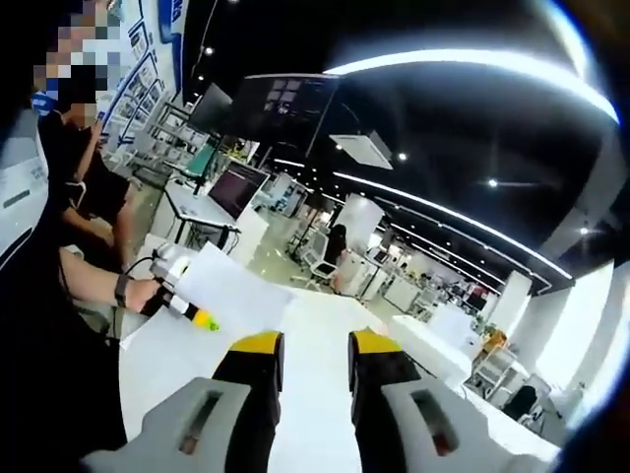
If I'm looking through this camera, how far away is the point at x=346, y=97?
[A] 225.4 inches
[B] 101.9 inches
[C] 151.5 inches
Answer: [B] 101.9 inches
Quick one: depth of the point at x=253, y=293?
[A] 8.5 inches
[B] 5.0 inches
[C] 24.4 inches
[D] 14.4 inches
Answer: [D] 14.4 inches
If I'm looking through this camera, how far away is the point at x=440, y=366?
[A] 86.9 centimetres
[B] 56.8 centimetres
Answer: [B] 56.8 centimetres
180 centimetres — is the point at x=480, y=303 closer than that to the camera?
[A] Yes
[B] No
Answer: [B] No
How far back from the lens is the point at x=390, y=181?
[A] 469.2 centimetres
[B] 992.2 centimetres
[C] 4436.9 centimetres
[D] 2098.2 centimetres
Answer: [A] 469.2 centimetres
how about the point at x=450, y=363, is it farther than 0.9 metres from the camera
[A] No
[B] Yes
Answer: [A] No
